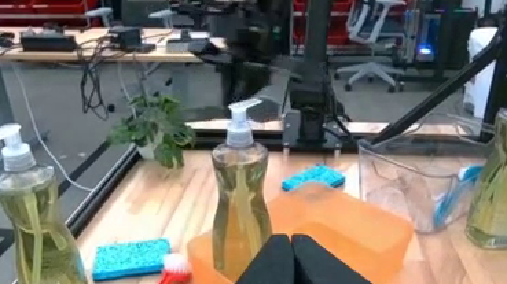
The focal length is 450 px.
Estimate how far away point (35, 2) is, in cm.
452.1
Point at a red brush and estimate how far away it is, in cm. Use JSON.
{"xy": [176, 266], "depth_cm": 57.6}
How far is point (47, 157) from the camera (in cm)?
290.3
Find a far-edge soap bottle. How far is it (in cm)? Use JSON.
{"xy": [241, 227], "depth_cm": 49.5}
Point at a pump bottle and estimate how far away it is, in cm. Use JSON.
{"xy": [51, 277], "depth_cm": 48.5}
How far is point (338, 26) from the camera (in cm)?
426.9
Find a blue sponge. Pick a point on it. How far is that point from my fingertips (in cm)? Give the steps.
Where the fingertips would meet: pixel (293, 258), depth: about 11.0 cm
Blue sponge: pixel (131, 258), depth: about 61.8 cm
Ahead = object depth - fingertip depth = 61.8 - 11.0 = 50.8 cm
Right of the fingertips: about -17.9 cm
Down from the fingertips: about 8.9 cm
Distance = sqrt(ahead^2 + right^2 + down^2) = sqrt(50.8^2 + (-17.9)^2 + 8.9^2) = 54.6 cm
